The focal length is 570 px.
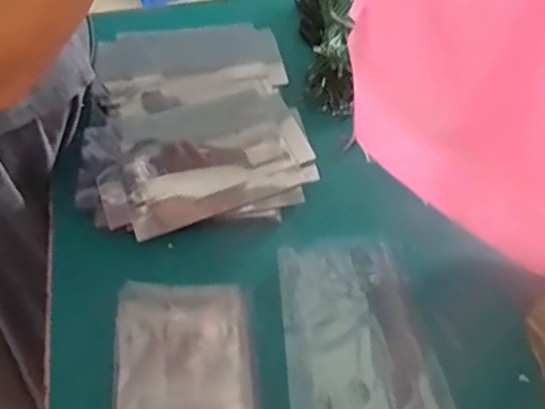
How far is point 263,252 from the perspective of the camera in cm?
54.2

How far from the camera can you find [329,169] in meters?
0.574

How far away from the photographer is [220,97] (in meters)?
0.618

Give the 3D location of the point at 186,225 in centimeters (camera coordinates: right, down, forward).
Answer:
(-8.1, 1.7, 54.0)

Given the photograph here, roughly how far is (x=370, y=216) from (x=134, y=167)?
23.4 centimetres

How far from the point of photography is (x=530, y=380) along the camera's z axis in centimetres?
49.4

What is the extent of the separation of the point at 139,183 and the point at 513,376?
0.369 meters

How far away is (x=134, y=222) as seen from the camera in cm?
53.5

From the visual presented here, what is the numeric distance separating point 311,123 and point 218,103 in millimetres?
107

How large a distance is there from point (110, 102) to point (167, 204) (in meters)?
0.160

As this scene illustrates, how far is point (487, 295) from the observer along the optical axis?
20.34 inches

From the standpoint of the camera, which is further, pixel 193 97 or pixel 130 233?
pixel 193 97

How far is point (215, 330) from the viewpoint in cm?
49.3

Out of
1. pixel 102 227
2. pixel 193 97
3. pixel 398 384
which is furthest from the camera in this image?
pixel 193 97

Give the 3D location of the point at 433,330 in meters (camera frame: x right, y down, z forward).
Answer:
(0.140, 0.107, 0.519)

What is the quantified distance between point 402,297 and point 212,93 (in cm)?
29.1

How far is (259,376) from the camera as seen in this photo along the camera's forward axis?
1.603ft

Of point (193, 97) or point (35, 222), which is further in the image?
point (193, 97)

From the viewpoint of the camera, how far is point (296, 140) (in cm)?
57.4

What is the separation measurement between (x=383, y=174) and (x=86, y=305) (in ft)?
0.984

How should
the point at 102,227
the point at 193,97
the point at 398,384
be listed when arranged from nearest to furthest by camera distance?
1. the point at 398,384
2. the point at 102,227
3. the point at 193,97

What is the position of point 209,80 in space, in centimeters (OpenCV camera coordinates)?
(-7.3, -14.3, 63.4)
